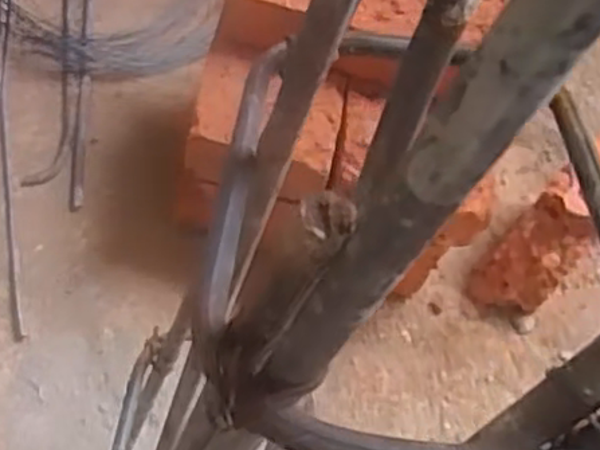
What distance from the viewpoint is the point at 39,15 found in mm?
769

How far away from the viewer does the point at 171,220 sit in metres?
0.68

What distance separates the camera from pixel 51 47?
0.74m

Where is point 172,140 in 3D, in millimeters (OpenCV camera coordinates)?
(-120, -78, 724)

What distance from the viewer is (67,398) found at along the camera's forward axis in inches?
23.09

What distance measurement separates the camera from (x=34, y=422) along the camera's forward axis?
22.54 inches

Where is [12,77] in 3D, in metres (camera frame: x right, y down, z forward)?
(-0.278, -0.141, 0.727)

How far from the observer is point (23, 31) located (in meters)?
0.74

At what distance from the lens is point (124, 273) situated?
0.65 m

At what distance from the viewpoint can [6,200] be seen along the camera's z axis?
65.5 cm

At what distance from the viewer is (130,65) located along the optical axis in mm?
760
